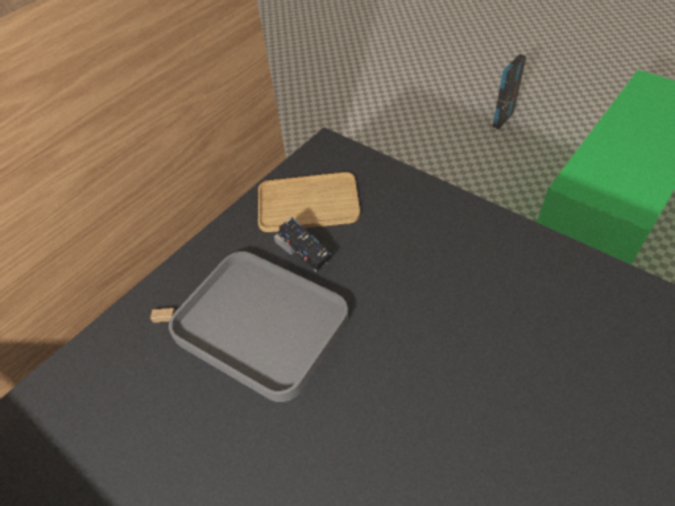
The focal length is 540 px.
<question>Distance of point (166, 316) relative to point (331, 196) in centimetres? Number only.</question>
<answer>50</answer>
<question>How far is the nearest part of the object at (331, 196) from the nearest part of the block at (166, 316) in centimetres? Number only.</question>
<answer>29</answer>
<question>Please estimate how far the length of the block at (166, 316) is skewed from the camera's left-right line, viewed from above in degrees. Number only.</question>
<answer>2</answer>
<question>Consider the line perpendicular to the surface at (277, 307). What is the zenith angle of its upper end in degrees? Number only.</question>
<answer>0</answer>
